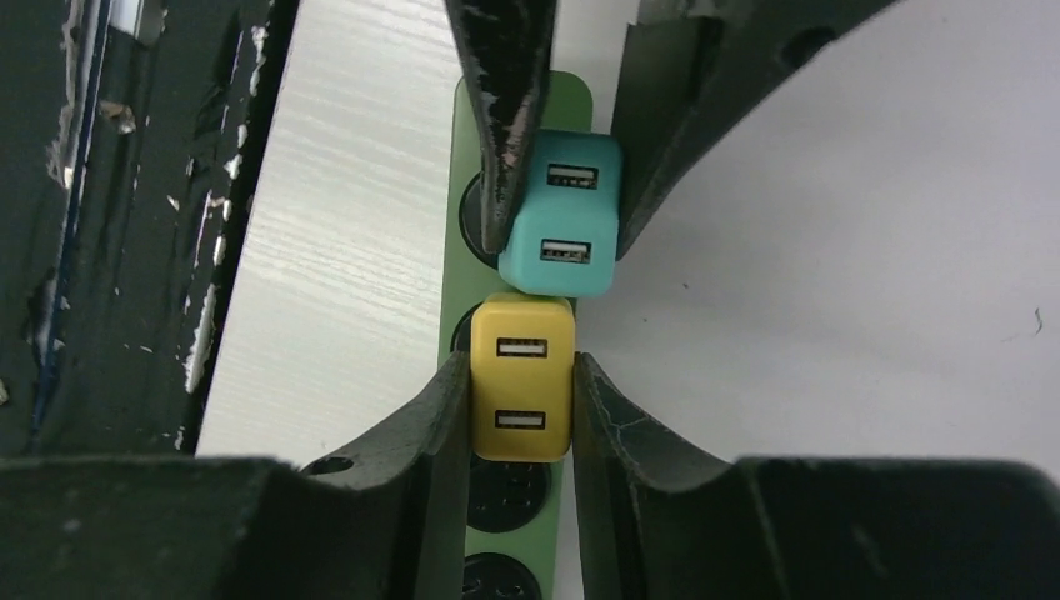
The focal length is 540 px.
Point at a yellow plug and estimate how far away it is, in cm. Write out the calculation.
Position in the image: (521, 375)
Endpoints: (517, 462), (524, 295)
Apparent span = √((524 - 517)² + (462 - 295)²) = 167 px
True span ≈ 4.2 cm
Depth = focal length × true span / apparent span = 540 × 4.2 / 167 = 13.6 cm
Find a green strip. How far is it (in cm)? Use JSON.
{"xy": [506, 500], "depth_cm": 18.6}
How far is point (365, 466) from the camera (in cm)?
7.3
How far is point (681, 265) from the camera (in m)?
0.211
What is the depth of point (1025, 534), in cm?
3.2
